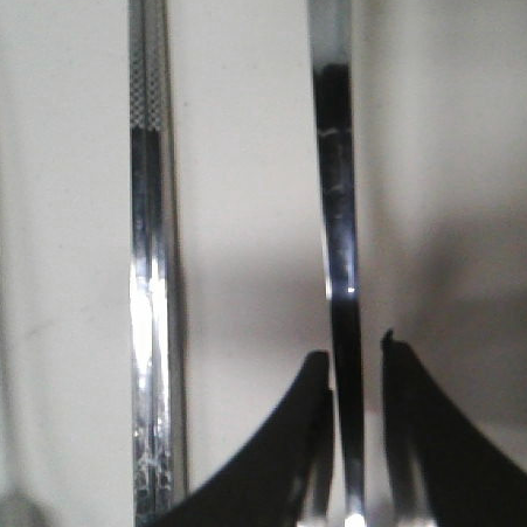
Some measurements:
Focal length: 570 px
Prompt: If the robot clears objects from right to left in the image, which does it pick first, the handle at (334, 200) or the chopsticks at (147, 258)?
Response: the handle

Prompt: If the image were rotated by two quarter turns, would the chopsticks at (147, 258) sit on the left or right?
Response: right

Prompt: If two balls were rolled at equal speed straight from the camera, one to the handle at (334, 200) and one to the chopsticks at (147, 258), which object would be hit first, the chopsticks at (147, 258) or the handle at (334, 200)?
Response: the handle

